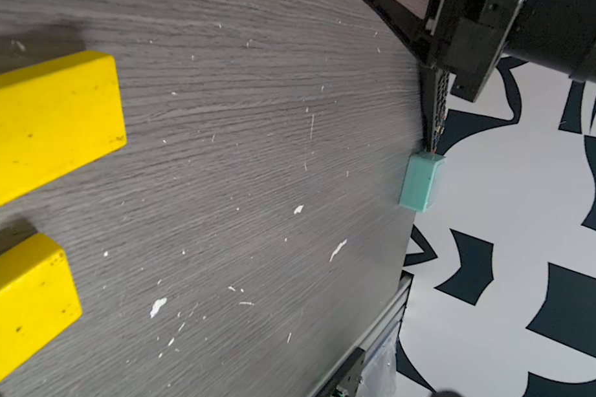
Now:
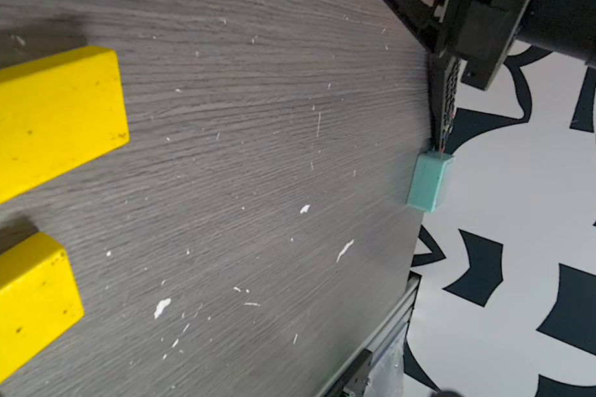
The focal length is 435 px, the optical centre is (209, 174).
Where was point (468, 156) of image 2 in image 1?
[459, 157]
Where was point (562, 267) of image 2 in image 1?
[551, 266]
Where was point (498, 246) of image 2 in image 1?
[488, 245]
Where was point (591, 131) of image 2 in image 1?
[579, 132]
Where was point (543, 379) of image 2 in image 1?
[532, 377]
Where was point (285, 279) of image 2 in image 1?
[278, 279]
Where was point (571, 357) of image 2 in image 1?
[559, 355]
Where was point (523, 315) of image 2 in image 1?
[513, 313]
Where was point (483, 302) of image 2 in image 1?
[473, 300]
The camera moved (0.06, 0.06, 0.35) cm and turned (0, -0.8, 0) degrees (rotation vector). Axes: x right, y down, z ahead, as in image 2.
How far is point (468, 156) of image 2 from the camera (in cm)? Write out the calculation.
Match in image 1: (459, 157)
Lens distortion: small
Without the rotation = (459, 157) rotated by (0, 0.8, 0) degrees = (467, 157)
Parallax in x = 467 - 468 = -1 px, too small to triangulate
Estimated depth ≈ 63.0 cm
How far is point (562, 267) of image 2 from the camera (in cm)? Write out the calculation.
Match in image 1: (551, 266)
Lens distortion: small
Without the rotation = (551, 266) rotated by (0, 0.8, 0) degrees = (561, 267)
Parallax in x = 561 - 562 = -1 px, too small to triangulate
Estimated depth ≈ 57.7 cm
